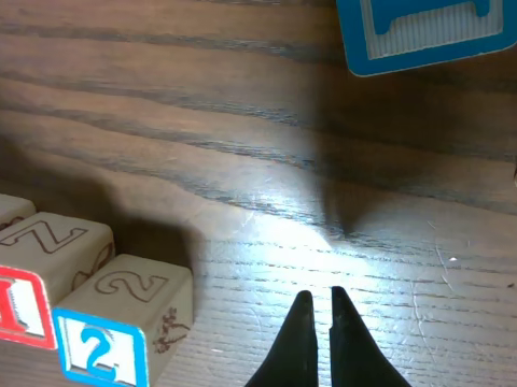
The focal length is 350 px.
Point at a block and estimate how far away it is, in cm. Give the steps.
Position in the image: (40, 257)
Endpoints: (23, 343), (49, 214)
Size in the image = √((49 − 23)² + (343 − 214)²) = 132 px
True size ≈ 4.2 cm
Distance from the camera = focal length × true size / size in the image = 350 × 4.2 / 132 = 11.1 cm
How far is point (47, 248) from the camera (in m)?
0.107
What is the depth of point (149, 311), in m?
0.103
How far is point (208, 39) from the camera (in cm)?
9.5
